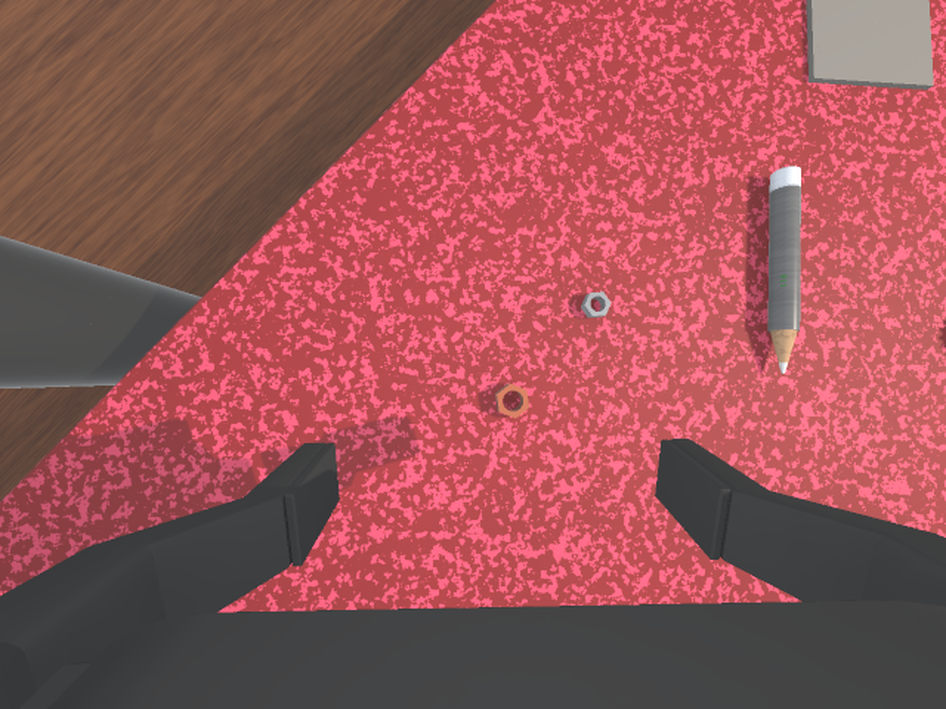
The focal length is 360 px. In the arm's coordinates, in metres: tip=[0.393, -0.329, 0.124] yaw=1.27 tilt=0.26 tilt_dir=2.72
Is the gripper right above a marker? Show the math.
Marker: at (784, 260)
Going straight down, the gripper lands at: (480, 430)
Gap right in the picture ≈ 0.166 m
Gap up in the picture ≈ 0.091 m
Picture right, in the arm's axes = (cos(yaw), sin(yaw)) = (cos(1.27), sin(1.27)) = (0.296, 0.955)
Picture up, in the arm's axes = (-sin(yaw), cos(yaw)) = (-0.955, 0.296)
Move = gap right · picture right + gap up · picture up = 0.166 · (0.296, 0.955) + 0.091 · (-0.955, 0.296) = (-0.038, 0.185) m
Target = tip + move = (0.393, -0.329) + (-0.038, 0.185) = (0.355, -0.144) m
Distance to move = √((-0.038)² + 0.185²) = 0.189 m
Lined up (within 0.02 m)? 0.189 ≥ 0.02, so no
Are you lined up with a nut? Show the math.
Nut: at (519, 408)
Going straight down, the gripper lands at: (480, 430)
Gap right in the picture ≈ 0.020 m
Gap up in the picture ≈ 0.013 m
Picture right, in the arm's axes = (cos(yaw), sin(yaw)) = (cos(1.27), sin(1.27)) = (0.296, 0.955)
Picture up, in the arm's axes = (-sin(yaw), cos(yaw)) = (-0.955, 0.296)
Move = gap right · picture right + gap up · picture up = 0.020 · (0.296, 0.955) + 0.013 · (-0.955, 0.296) = (-0.006, 0.023) m
Target = tip + move = (0.393, -0.329) + (-0.006, 0.023) = (0.387, -0.306) m
Distance to move = √((-0.006)² + 0.023²) = 0.024 m
Lined up (within 0.02 m)? 0.024 ≥ 0.02, so no
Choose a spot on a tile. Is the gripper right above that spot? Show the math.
Tile: at (869, 43)
Going straight down, the gripper lands at: (480, 430)
Gap right in the picture ≈ 0.236 m
Gap up in the picture ≈ 0.227 m
Picture right, in the arm's axes = (cos(yaw), sin(yaw)) = (cos(1.27), sin(1.27)) = (0.296, 0.955)
Picture up, in the arm's axes = (-sin(yaw), cos(yaw)) = (-0.955, 0.296)
Move = gap right · picture right + gap up · picture up = 0.236 · (0.296, 0.955) + 0.227 · (-0.955, 0.296) = (-0.147, 0.293) m
Target = tip + move = (0.393, -0.329) + (-0.147, 0.293) = (0.246, -0.036) m
Distance to move = √((-0.147)² + 0.293²) = 0.328 m
Lined up (within 0.02 m)? 0.328 ≥ 0.02, so no
